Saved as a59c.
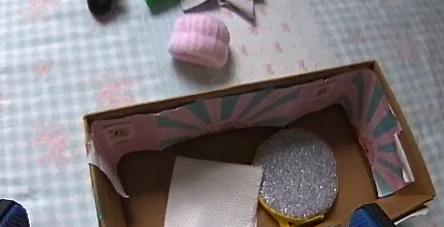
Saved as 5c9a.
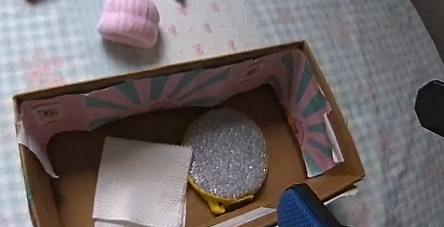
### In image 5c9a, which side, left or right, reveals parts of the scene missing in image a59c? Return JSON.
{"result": "right"}

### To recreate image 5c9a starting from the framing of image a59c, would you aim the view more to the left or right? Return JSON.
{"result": "right"}

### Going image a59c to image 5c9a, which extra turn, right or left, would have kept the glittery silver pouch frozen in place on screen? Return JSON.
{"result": "left"}

